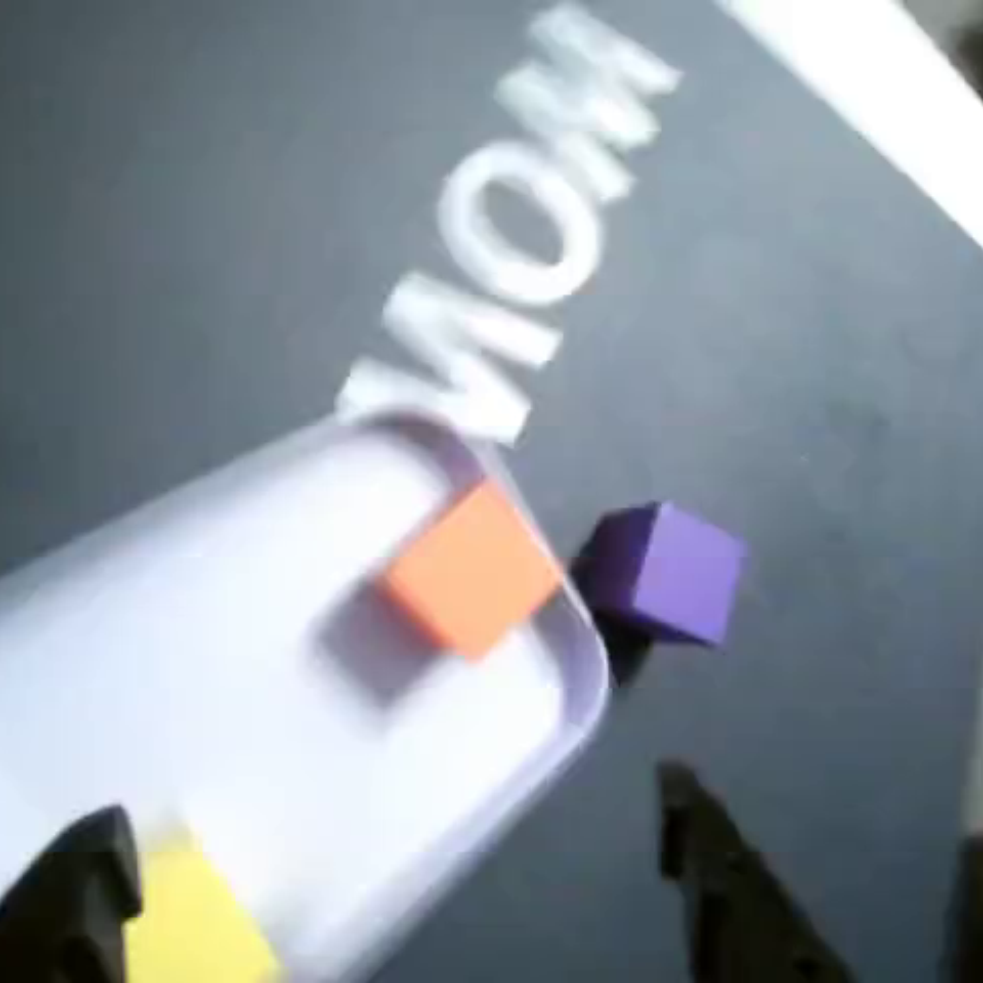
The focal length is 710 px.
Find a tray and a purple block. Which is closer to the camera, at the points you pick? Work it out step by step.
Tray: at (154, 637), depth ≈ 12.3 cm
Purple block: at (662, 572), depth ≈ 15.1 cm
Compare the depths: 12.3 < 15.1
Closer to the camera: tray
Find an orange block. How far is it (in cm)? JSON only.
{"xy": [467, 572], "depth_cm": 13.2}
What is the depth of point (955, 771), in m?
0.220
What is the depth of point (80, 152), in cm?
12.4
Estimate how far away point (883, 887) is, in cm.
20.0
